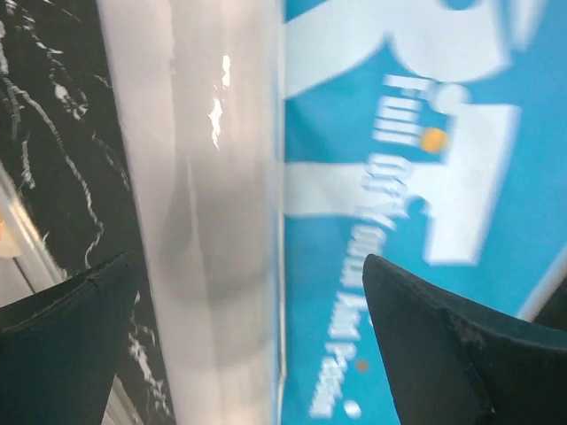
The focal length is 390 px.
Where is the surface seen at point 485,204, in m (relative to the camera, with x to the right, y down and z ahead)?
(0.097, -0.004, 0.192)

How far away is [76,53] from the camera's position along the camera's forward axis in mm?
176

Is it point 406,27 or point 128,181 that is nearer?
point 406,27

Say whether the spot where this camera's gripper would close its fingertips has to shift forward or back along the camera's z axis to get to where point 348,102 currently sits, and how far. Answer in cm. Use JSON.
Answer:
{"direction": "forward", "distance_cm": 2.3}

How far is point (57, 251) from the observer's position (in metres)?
0.229

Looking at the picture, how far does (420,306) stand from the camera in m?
0.102

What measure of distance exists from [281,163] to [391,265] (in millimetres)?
76

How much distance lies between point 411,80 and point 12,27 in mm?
185

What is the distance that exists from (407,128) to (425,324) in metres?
0.104

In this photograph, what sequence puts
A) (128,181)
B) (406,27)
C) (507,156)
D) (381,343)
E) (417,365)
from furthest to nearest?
(128,181) > (507,156) > (406,27) > (381,343) > (417,365)

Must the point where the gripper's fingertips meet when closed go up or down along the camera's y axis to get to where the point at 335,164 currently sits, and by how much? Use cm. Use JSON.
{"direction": "up", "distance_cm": 4.2}

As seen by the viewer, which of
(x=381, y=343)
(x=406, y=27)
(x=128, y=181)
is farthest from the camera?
(x=128, y=181)

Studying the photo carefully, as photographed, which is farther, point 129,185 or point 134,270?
point 129,185

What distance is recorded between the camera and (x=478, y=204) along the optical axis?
19.2 cm

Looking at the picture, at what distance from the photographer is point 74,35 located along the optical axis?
173mm

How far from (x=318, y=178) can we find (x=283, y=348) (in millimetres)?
115

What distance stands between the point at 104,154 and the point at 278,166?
9.5 centimetres

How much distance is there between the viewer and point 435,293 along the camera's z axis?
0.347 ft

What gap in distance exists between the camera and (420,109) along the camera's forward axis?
0.568 feet

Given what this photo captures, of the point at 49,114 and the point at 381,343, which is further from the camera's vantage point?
the point at 49,114

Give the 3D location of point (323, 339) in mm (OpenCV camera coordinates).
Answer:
(24, 78, 236)

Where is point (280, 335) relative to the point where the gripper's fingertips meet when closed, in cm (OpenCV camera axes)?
(1.1, 5.5, 8.4)

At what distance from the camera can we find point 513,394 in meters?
0.067

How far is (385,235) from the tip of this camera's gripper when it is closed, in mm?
85

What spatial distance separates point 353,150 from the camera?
0.181m

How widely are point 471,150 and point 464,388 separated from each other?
0.128 meters

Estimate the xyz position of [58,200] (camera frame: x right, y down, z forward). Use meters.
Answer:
(-0.131, -0.007, 0.213)
